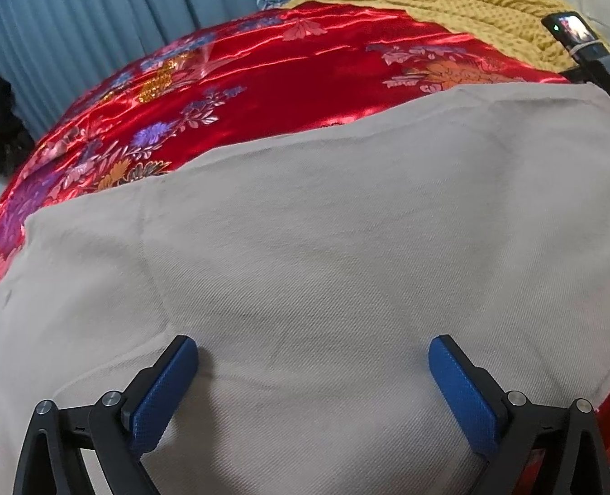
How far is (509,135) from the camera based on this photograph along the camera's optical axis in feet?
0.365

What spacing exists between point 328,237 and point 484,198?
68 mm

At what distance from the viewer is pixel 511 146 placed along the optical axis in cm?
10.7

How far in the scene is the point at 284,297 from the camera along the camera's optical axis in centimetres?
9.8

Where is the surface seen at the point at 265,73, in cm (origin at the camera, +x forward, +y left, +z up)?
(27.7, 4.6, 20.5)

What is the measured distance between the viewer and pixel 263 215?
12.4cm

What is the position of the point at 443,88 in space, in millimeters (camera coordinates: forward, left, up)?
(183, -115, 135)

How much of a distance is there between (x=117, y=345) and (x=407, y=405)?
0.118 meters

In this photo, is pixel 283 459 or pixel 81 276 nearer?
pixel 283 459

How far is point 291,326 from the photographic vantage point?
0.298 ft

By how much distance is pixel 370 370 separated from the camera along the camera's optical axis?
0.076m

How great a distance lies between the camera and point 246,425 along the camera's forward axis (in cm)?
7.3

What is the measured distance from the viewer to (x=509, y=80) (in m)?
0.183

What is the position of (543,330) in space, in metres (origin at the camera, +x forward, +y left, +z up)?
(0.070, -0.088, -0.029)

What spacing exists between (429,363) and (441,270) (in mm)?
33

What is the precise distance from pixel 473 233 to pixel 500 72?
258mm

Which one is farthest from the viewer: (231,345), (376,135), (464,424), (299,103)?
(299,103)

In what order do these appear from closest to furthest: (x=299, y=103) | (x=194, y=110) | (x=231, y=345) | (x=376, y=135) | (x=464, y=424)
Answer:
(x=464, y=424) → (x=231, y=345) → (x=376, y=135) → (x=299, y=103) → (x=194, y=110)

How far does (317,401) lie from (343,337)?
2.2 cm

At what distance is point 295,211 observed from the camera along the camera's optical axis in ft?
0.391

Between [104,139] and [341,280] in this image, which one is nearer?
[341,280]

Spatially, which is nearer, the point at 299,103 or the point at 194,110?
the point at 299,103

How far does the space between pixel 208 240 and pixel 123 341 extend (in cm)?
6.1
